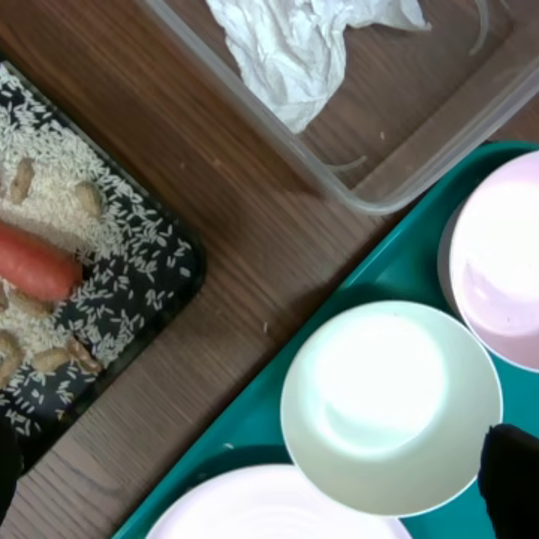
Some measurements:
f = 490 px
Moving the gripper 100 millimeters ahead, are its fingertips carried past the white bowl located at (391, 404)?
No.
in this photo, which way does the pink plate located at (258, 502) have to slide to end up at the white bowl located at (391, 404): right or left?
Right.
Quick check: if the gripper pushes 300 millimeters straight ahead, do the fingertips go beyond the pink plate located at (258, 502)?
Yes.
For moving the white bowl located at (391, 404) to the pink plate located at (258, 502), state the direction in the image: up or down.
Down.
